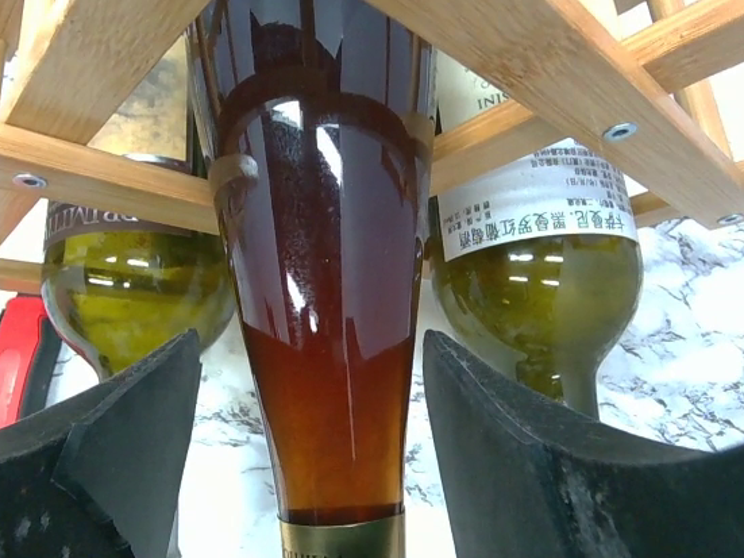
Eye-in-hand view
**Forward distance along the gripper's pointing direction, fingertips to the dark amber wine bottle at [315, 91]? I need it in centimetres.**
approx. 3.1 cm

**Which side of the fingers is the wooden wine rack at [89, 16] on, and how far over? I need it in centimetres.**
3.8 cm to the left

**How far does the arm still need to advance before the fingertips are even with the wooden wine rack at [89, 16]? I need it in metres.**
approx. 0.018 m

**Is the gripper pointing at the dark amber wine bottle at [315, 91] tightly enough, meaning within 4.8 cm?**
no

